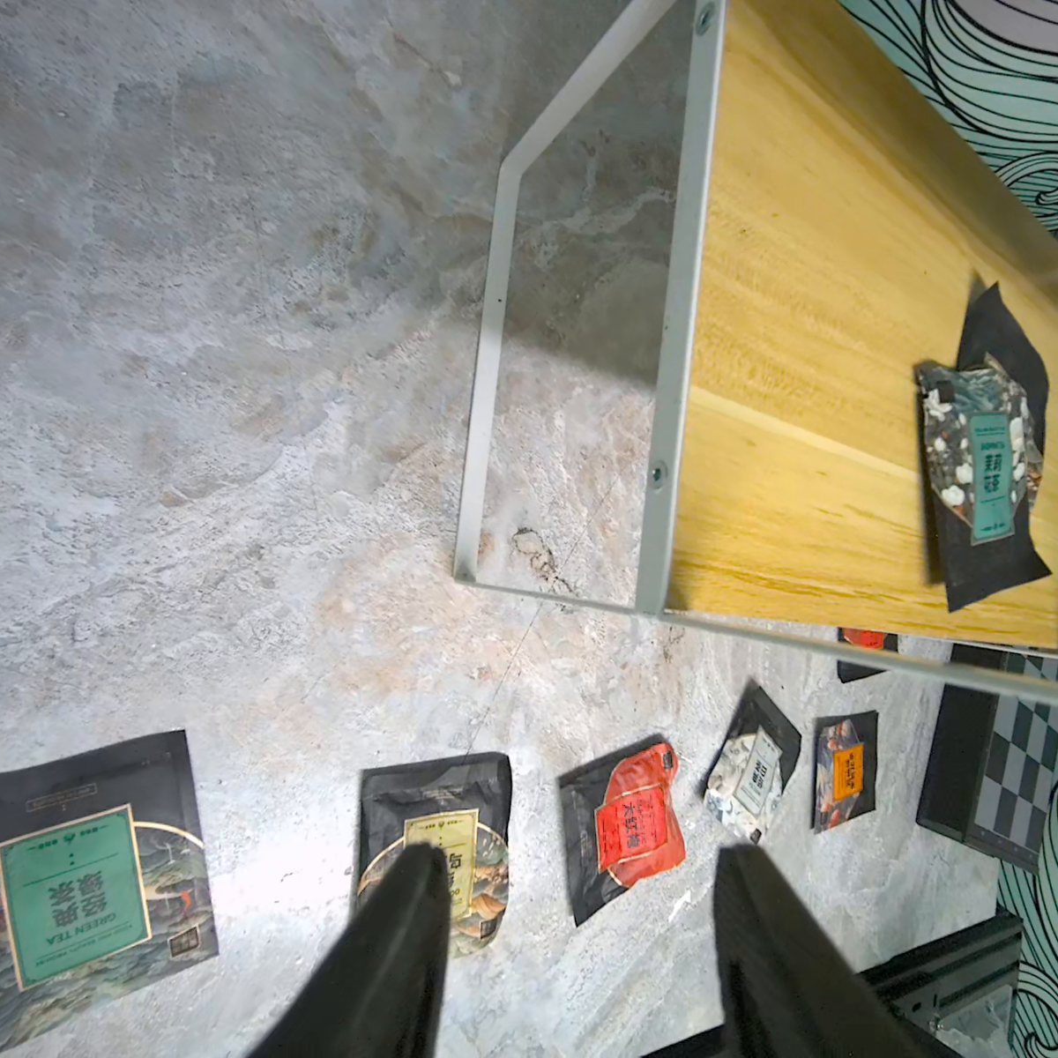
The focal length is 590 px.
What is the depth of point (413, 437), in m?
0.286
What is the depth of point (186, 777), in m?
0.237
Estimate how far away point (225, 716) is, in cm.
24.4
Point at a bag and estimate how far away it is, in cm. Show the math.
Location: (55, 857)
Edges: (34, 766), (89, 1006)
Size in the image = √((89 − 34)² + (1006 − 766)²) = 246 px
Real size ≈ 8.8 cm
Depth = focal length × real size ÷ size in the image = 590 × 8.8 ÷ 246 = 21.1 cm
